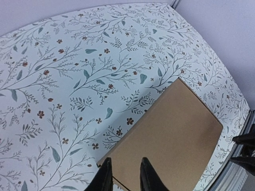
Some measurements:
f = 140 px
Should the TCP slide left or right to align with the box near (x=175, y=131)? Answer: right
Guess how far the box near (x=175, y=131) is from the lens. Answer: approximately 247 millimeters
